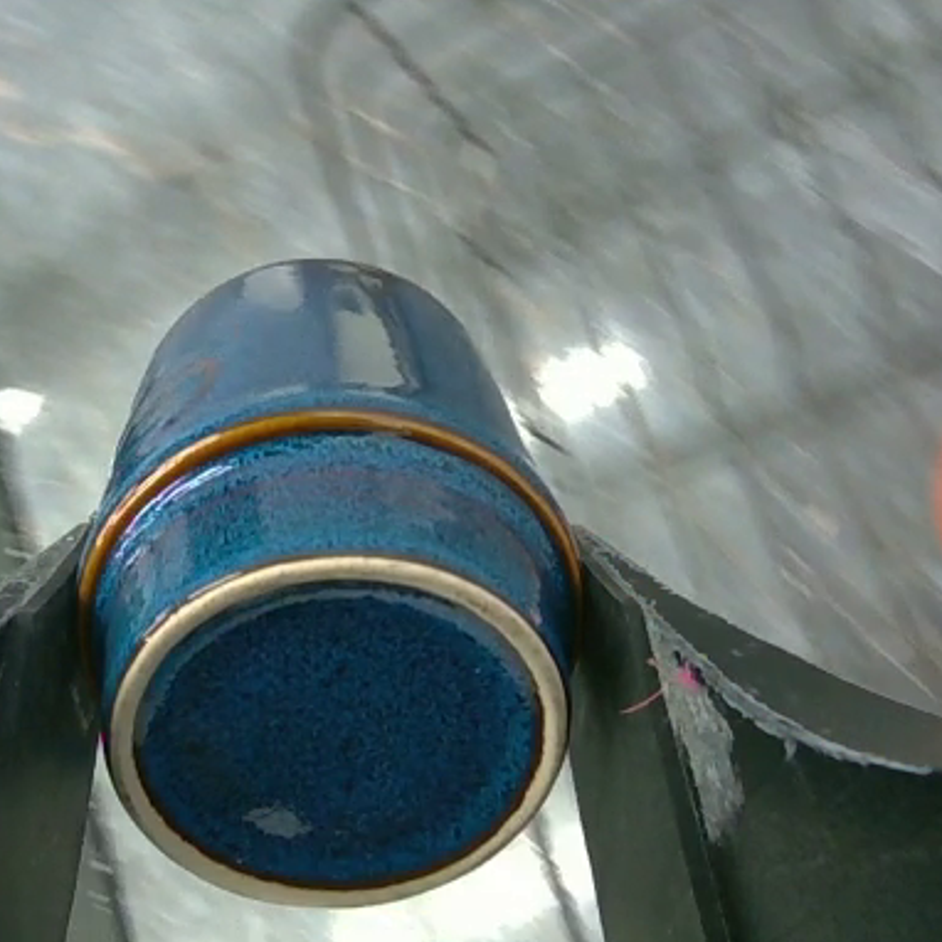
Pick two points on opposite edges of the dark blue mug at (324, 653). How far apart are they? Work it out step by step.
Actual size ≈ 9.2 cm
Edges: (297, 904), (368, 267)
Apparent size = √((368 − 297)² + (904 − 267)²) = 641 px
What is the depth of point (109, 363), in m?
0.540
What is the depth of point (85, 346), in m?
0.549
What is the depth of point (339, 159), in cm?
49.4
